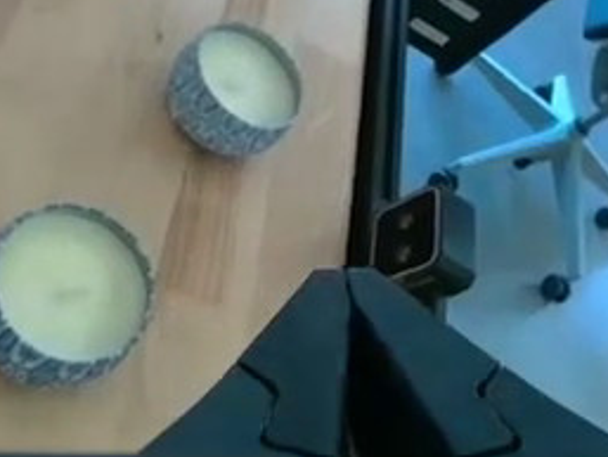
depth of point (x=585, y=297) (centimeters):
193.4
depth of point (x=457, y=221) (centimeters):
36.2
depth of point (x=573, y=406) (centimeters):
173.0
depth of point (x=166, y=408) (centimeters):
30.4
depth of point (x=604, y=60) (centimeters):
157.2
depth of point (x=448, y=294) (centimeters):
35.8
